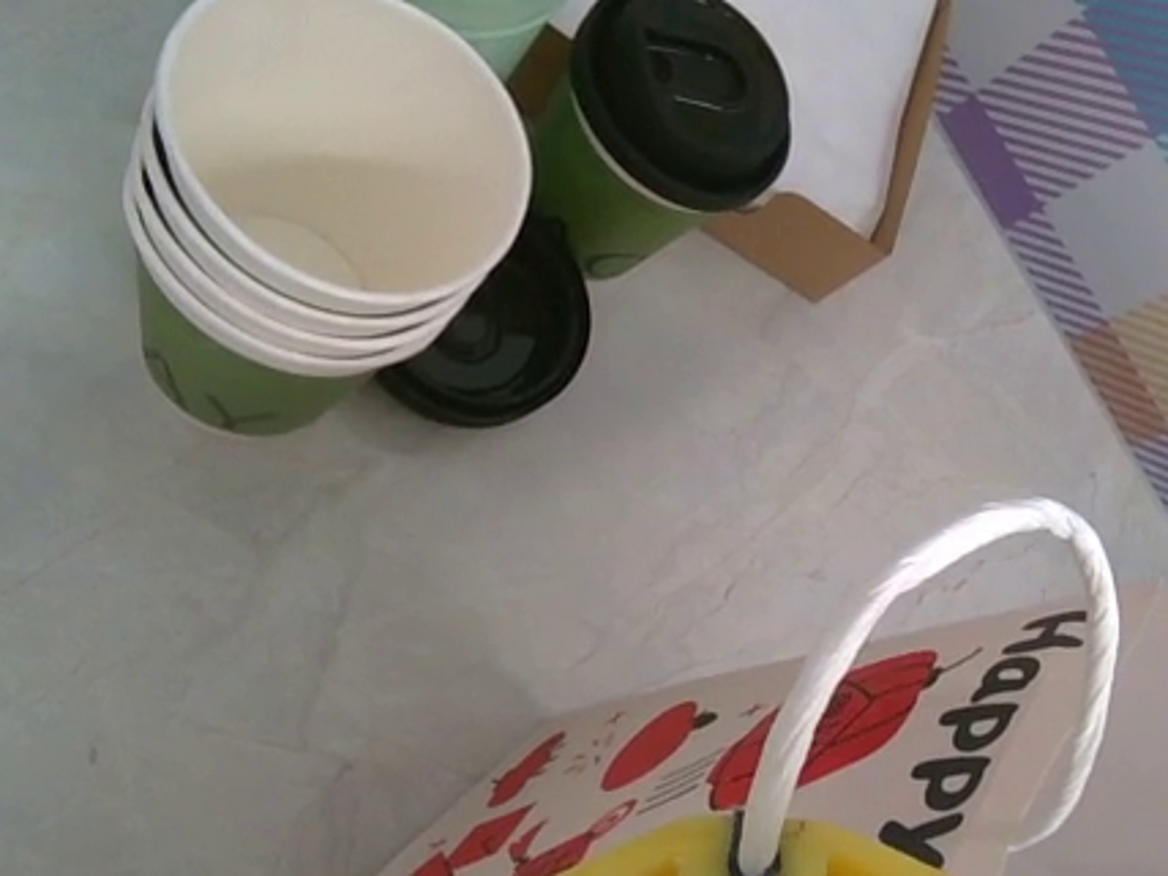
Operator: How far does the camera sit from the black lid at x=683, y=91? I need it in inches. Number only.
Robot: 14.7
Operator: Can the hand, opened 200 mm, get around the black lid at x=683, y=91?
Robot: yes
